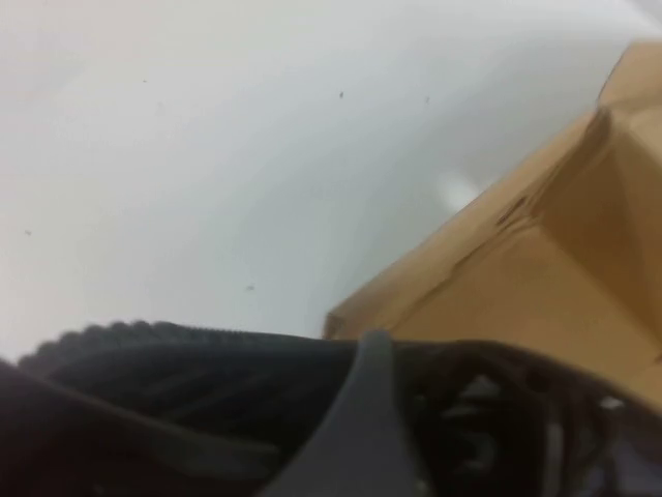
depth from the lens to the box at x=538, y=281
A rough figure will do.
About 0.46 metres from the camera.

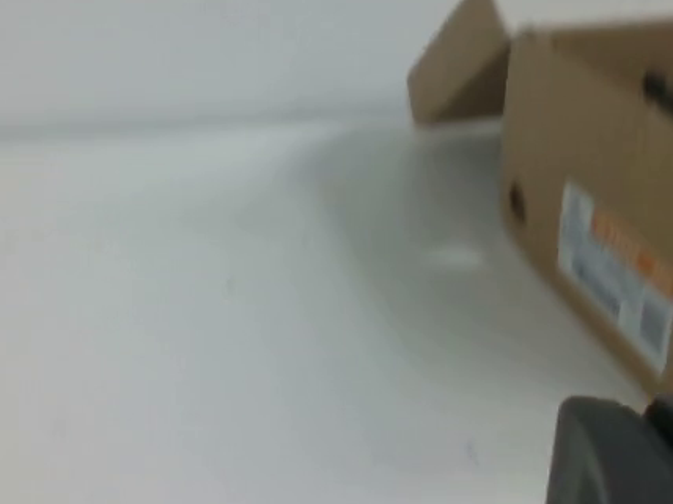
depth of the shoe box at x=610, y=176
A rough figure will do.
About 0.43 metres from the camera.

